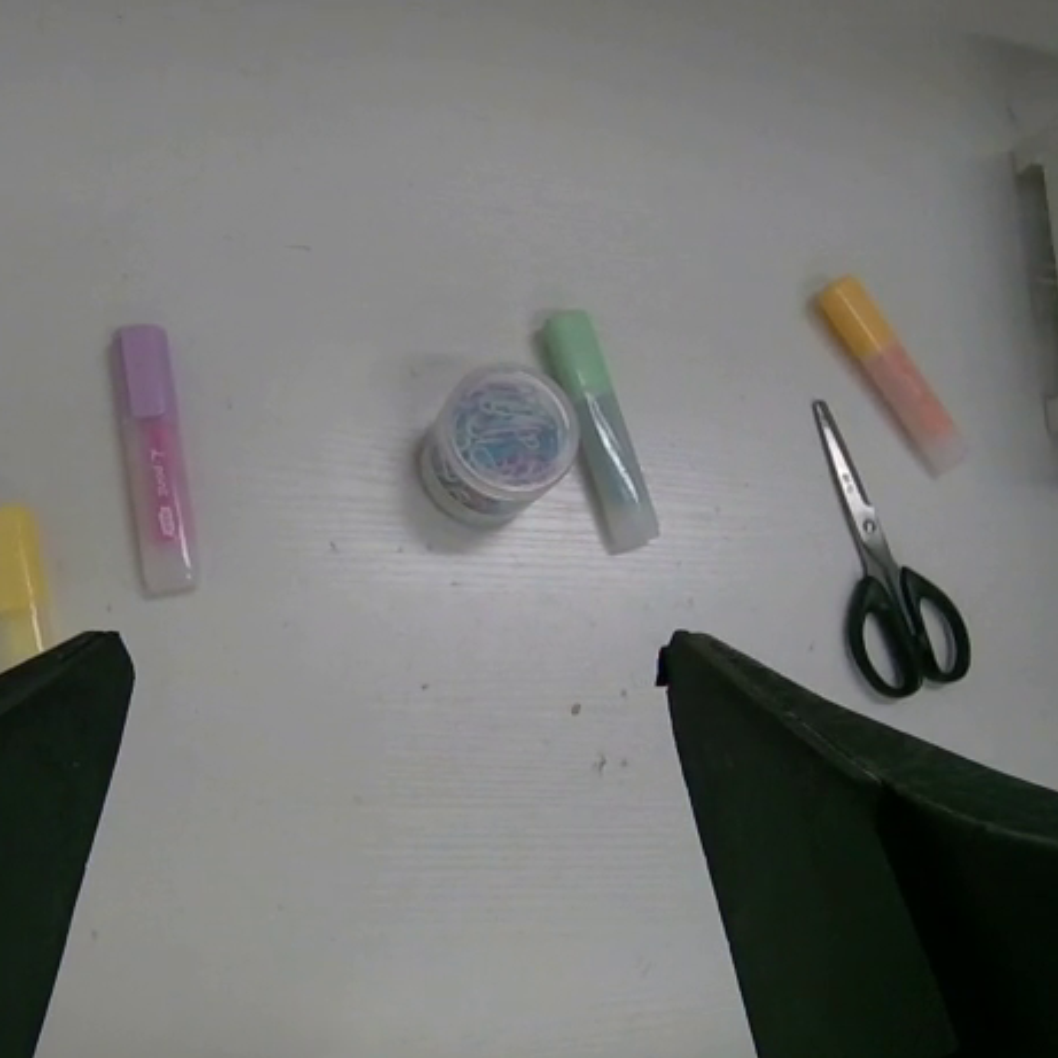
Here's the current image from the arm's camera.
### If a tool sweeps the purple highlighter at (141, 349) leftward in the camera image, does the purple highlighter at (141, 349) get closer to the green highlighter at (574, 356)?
no

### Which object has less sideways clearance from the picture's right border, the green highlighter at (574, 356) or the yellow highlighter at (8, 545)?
the green highlighter

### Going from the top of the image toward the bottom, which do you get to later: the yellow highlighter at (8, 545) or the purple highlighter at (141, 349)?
the yellow highlighter

